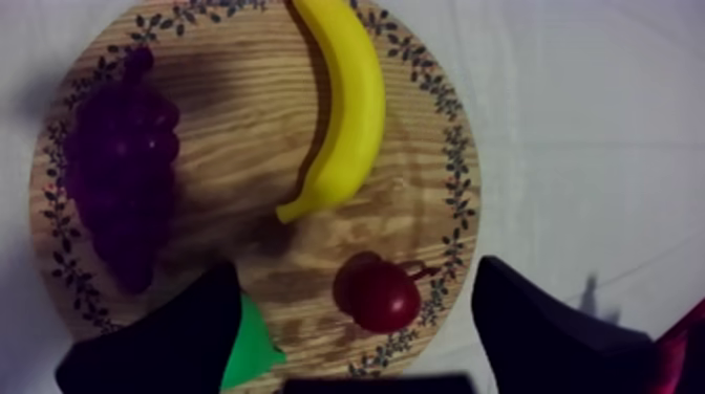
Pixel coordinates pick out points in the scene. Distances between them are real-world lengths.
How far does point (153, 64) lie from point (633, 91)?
544 mm

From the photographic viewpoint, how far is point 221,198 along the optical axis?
0.261 m

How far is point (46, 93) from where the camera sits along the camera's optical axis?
0.207 m

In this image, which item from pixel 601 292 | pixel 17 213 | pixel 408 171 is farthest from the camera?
pixel 601 292

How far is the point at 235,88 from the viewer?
255mm

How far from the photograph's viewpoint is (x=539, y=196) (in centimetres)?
36.5

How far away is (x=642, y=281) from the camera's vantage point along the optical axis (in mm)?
458

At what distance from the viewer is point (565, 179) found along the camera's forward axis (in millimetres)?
379

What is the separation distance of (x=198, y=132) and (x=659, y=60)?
2.100ft

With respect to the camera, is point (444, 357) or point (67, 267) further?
point (444, 357)

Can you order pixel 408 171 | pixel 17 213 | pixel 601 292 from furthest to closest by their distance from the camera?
pixel 601 292, pixel 408 171, pixel 17 213

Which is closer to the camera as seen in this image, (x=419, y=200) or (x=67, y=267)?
(x=67, y=267)

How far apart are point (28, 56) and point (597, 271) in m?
0.582

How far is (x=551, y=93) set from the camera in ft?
1.207

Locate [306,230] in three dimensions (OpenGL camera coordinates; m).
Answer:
(-0.032, -0.021, -0.285)

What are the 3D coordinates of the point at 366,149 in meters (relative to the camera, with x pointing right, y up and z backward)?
(0.009, 0.033, -0.260)

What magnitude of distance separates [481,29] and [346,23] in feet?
0.506

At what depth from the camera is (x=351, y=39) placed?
0.809ft

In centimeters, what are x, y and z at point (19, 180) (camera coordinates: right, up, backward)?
(-22.4, 1.3, -20.5)

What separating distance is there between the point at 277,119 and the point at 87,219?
0.460ft

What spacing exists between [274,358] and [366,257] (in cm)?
10.1

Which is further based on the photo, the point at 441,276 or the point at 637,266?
the point at 637,266

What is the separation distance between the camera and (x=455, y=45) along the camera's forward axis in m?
0.323
